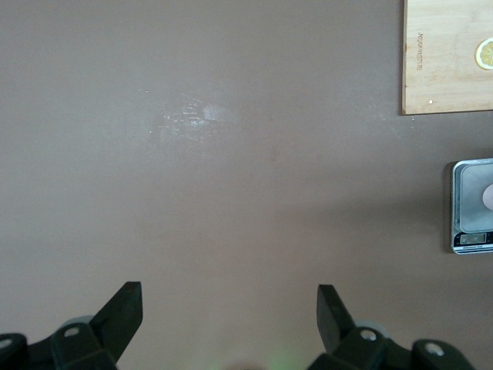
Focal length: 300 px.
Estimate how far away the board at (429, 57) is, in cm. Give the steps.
Physical size ≈ 14.0 cm
Opposite edges: (403, 57), (474, 57)
Size in the image = 474 - 403 = 71 px
Depth = focal length * physical size / size in the image = 300 * 14.0 / 71 = 59.2 cm
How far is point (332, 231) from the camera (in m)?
0.657
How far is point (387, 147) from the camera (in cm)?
62.8
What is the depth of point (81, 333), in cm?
10.3
